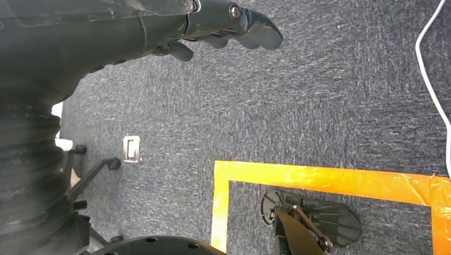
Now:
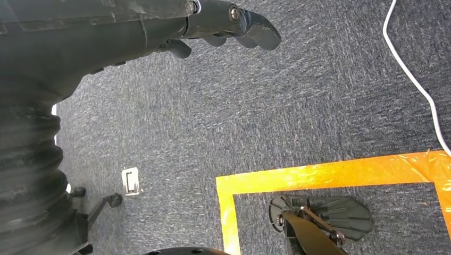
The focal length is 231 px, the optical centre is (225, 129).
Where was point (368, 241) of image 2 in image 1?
[352, 250]
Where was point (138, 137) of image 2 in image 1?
[144, 107]
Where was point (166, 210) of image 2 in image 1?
[162, 182]
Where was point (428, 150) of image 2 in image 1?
[434, 174]
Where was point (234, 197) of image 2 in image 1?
[230, 183]
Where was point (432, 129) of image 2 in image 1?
[442, 155]
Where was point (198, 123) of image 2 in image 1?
[206, 104]
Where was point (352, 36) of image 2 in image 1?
[382, 43]
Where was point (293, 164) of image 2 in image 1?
[294, 162]
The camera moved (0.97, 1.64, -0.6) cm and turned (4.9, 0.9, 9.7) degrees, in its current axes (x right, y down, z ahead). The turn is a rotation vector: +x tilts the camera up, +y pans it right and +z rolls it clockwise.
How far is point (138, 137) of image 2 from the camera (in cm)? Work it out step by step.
Same point in image 1: (144, 107)
Lens distortion: small
Corrected for the turn = (144, 107) rotated by (-4.9, -0.9, -9.7) degrees = (139, 141)
Shift in y = 141 − 137 = 4 px, too small to triangulate
Depth by eye ≈ 109.8 cm
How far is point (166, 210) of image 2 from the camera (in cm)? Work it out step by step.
Same point in image 1: (162, 182)
Lens distortion: small
Corrected for the turn = (162, 182) rotated by (-4.9, -0.9, -9.7) degrees = (168, 214)
Shift in y = 214 − 210 = 4 px, too small to triangulate
Depth by eye ≈ 96.6 cm
